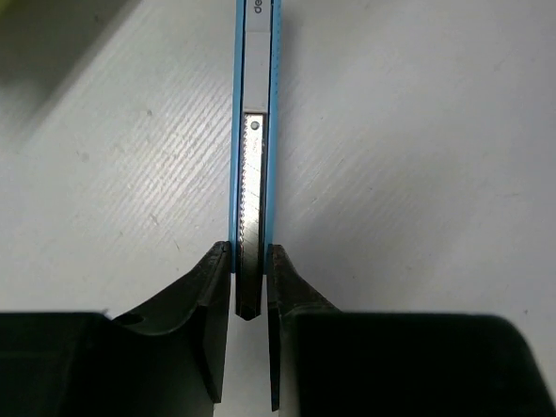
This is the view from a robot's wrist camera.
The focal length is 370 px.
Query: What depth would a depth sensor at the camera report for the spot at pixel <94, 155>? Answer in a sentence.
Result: The spot at pixel <94, 155> sits 7.4 inches from the camera.
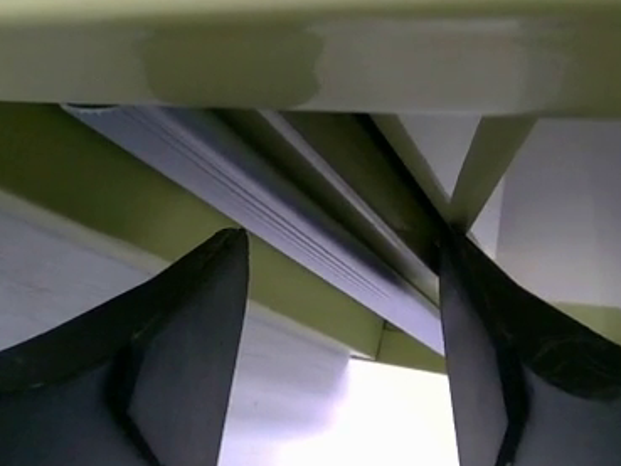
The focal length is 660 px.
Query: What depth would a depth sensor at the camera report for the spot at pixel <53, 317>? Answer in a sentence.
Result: The spot at pixel <53, 317> sits 6.3 inches from the camera.
